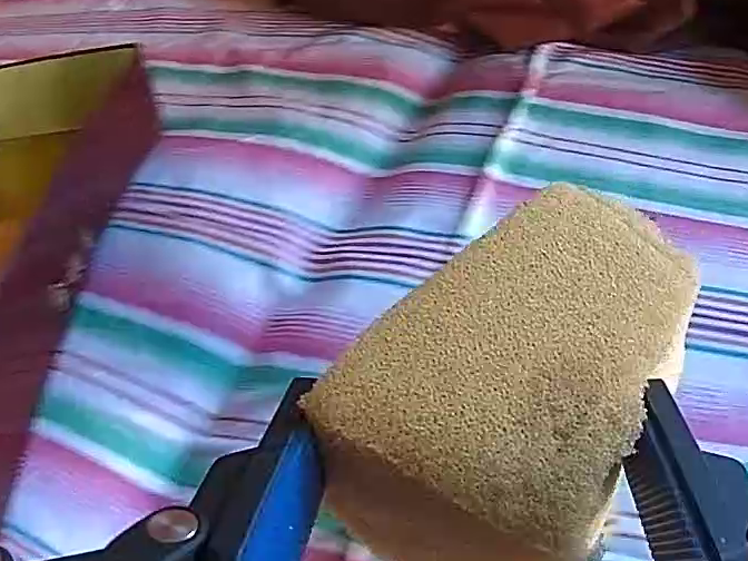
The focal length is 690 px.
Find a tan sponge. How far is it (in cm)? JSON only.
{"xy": [475, 425], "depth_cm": 9.8}
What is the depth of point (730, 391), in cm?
23.0
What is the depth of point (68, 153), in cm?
25.3
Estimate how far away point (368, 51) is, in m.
0.393
